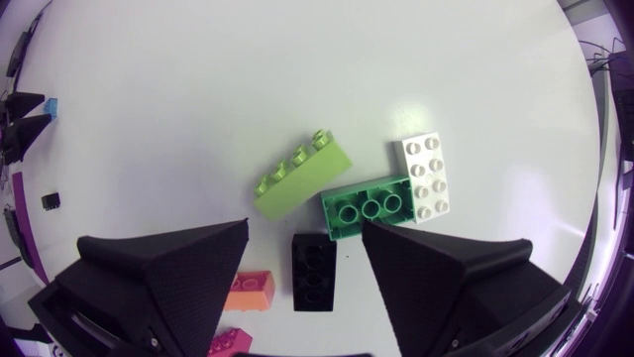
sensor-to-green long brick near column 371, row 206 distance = 151 millimeters
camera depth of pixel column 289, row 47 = 160 millimeters
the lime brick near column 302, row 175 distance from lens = 138 millimeters
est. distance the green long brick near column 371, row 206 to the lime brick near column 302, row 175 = 54 millimeters
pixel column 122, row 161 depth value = 171 millimeters
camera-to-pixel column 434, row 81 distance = 158 millimeters
